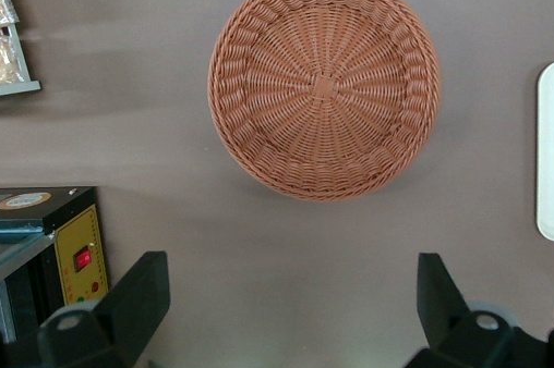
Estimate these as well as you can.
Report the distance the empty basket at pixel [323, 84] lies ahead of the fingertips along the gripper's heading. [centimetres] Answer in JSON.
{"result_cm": 42.2}
